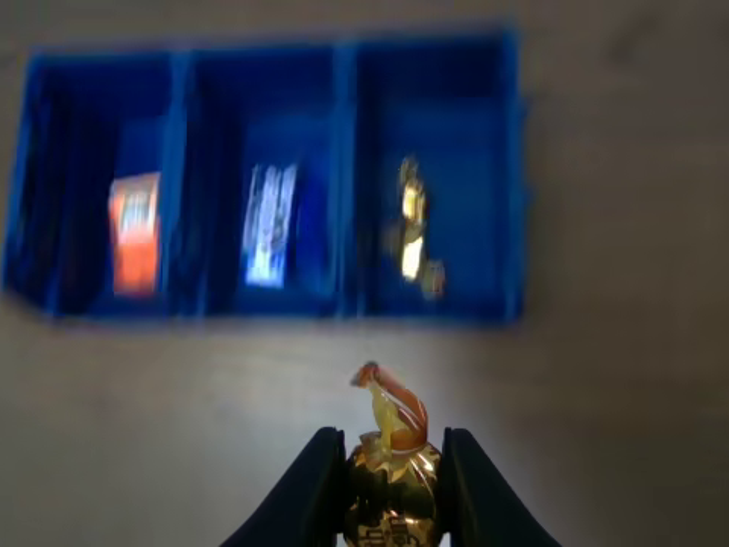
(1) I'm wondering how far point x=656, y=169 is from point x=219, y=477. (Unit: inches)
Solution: I'd say 14.3 in.
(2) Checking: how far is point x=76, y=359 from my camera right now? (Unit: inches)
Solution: Roughly 14.6 in.
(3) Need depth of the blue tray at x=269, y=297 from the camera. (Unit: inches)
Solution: Approximately 13.3 in.
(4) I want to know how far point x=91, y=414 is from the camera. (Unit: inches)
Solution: The camera is 14.2 in from point x=91, y=414.
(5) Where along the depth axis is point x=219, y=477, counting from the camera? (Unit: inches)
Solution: Roughly 13.3 in from the viewpoint.
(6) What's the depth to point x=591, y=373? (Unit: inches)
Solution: 12.3 in, roughly.
